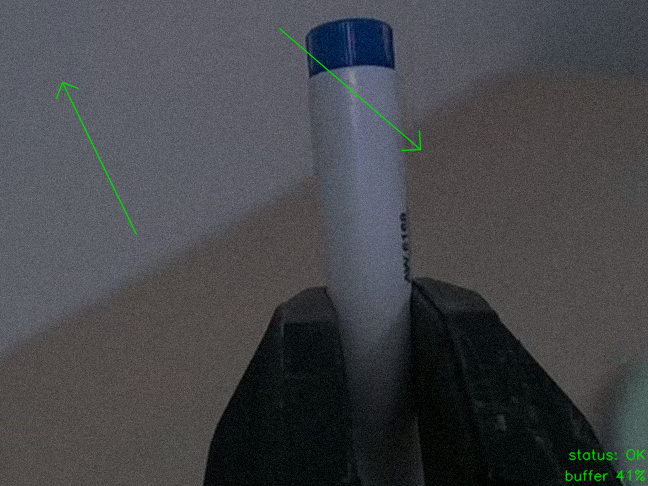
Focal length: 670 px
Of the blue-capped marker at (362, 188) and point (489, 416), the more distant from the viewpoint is the blue-capped marker at (362, 188).
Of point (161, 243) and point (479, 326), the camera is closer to point (479, 326).
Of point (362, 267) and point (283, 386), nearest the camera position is point (283, 386).
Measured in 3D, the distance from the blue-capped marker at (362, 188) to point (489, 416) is 1.5 inches.
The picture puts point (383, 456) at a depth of 3.6 inches.
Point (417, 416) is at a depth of 3.6 inches.
